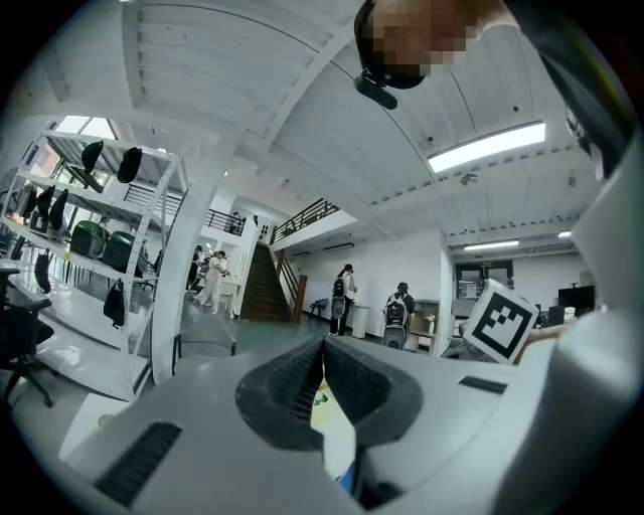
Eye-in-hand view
Of the two, the spot at (224,221) and the spot at (230,129), the one nearest the camera is the spot at (230,129).
The straight-line distance between the spot at (270,342) and the spot at (425,234) is 3.64 meters.
Measured from the camera, the spot at (251,252) is 3.29 meters away.
Looking through the camera, the spot at (421,235) is about 2.96 meters away.
Subtracting the depth of the spot at (425,234) from that of the spot at (306,235) gives 1.35 meters.
